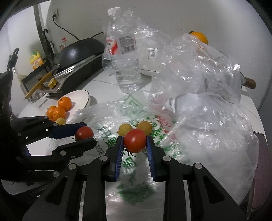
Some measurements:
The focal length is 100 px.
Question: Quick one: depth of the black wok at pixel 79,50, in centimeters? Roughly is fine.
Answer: 38 cm, roughly.

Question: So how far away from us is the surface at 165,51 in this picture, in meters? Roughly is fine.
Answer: The surface at 165,51 sits about 0.15 m away.

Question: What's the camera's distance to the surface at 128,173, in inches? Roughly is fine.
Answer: 5 in, roughly.

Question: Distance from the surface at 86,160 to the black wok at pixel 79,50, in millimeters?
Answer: Approximately 458 mm.

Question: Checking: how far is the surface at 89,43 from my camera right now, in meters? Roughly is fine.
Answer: The surface at 89,43 sits about 0.40 m away.

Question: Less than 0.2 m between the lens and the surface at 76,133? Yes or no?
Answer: yes

